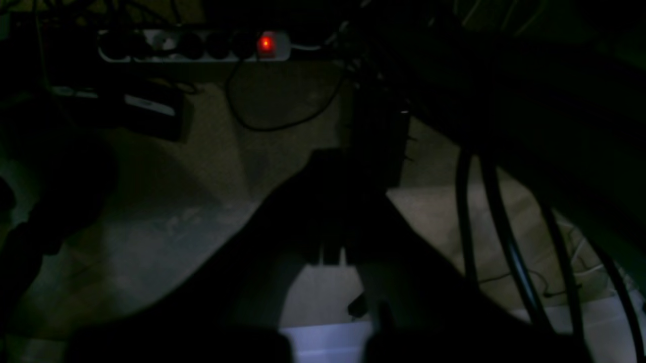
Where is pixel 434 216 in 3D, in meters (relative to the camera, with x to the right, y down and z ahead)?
(0.336, 0.101, 0.871)

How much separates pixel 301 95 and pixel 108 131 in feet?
1.47

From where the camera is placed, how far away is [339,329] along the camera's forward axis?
1120mm

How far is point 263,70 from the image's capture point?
55.6 centimetres

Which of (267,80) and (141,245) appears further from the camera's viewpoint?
(141,245)

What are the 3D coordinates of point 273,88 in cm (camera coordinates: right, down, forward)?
(-11.5, -20.1, 57.4)

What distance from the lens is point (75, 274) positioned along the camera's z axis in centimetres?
85.3

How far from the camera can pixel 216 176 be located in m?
0.68

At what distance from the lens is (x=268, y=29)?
0.43m

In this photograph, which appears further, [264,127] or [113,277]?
[113,277]

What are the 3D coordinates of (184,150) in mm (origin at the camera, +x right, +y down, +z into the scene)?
(-337, -80, 642)

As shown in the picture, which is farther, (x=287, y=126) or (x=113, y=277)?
(x=113, y=277)

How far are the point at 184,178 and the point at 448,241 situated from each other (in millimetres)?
832

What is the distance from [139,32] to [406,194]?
2.325 ft

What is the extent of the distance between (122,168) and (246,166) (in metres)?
0.30

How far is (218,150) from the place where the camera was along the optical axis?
645 millimetres

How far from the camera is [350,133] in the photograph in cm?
62.8

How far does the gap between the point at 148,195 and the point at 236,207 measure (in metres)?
0.22

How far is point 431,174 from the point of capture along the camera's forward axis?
2.597 feet

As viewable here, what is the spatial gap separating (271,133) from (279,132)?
19 millimetres

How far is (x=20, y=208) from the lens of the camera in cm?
69.5
